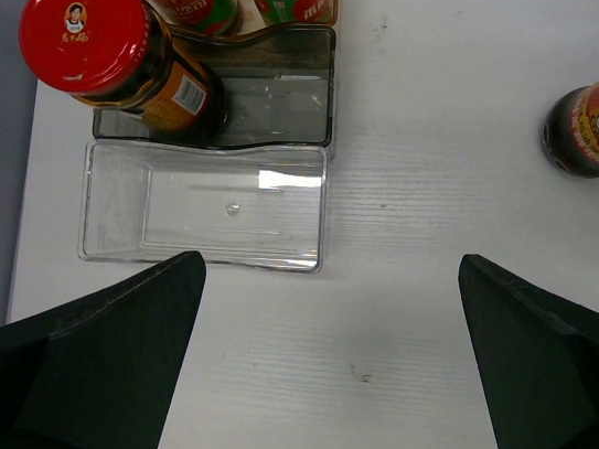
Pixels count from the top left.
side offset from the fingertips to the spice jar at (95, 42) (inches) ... 4.6 left
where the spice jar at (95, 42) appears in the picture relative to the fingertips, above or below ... above
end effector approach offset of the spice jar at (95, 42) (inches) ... 4.5
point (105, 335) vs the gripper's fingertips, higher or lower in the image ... lower
